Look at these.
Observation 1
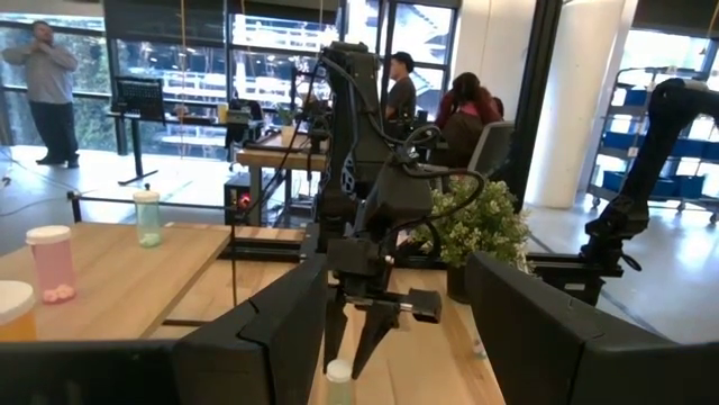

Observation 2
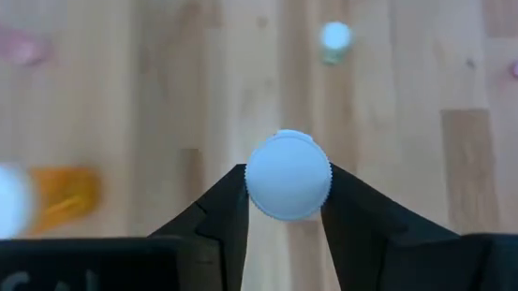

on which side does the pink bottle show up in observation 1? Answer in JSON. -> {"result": "left"}
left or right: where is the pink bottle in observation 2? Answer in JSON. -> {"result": "left"}
